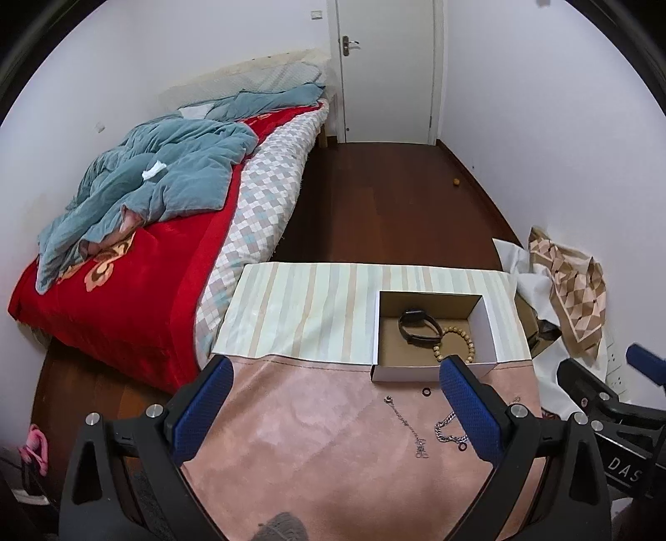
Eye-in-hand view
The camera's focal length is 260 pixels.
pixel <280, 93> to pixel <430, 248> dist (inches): 61
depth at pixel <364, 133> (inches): 80
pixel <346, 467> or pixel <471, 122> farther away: pixel <471, 122>
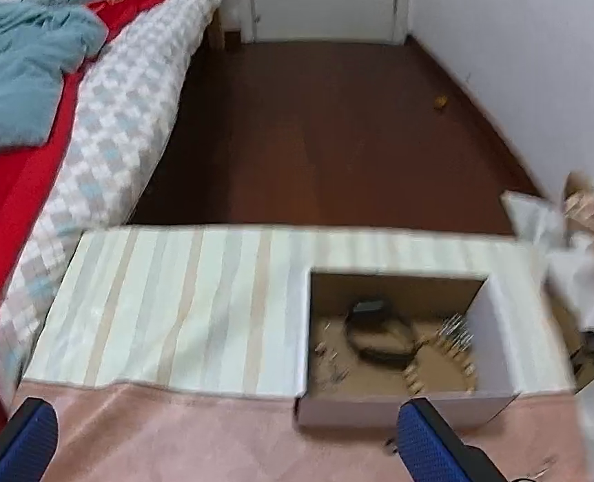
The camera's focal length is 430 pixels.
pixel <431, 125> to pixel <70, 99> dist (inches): 53
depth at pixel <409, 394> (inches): 14
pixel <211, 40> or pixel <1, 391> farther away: pixel <211, 40>
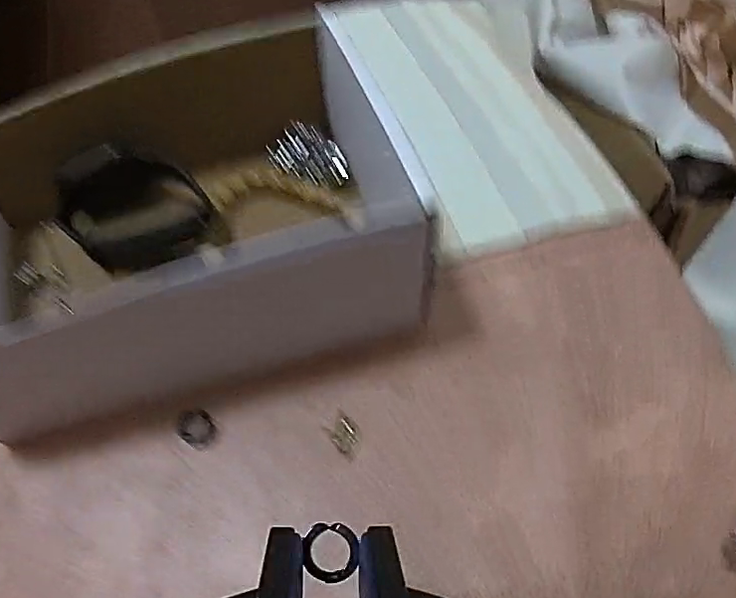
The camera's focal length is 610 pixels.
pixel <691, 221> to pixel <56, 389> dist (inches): 25
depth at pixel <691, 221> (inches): 24
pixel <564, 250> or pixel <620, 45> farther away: pixel <620, 45>
